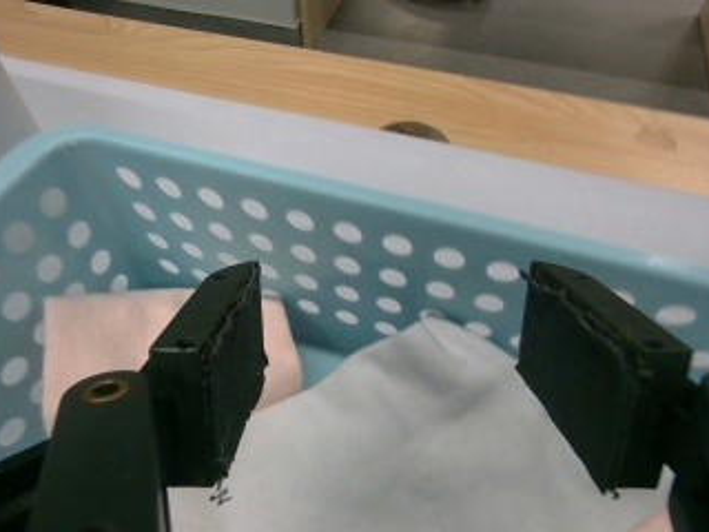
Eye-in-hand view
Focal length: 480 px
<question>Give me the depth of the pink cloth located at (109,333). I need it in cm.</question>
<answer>Approx. 15.3 cm</answer>
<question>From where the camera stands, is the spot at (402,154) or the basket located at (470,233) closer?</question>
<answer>The basket located at (470,233)</answer>
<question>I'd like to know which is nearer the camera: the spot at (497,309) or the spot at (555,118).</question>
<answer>The spot at (497,309)</answer>
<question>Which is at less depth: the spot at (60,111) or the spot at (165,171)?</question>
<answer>The spot at (165,171)</answer>
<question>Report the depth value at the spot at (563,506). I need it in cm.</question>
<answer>Approx. 13.3 cm</answer>
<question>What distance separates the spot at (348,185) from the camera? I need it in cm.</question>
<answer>Approx. 13.4 cm</answer>
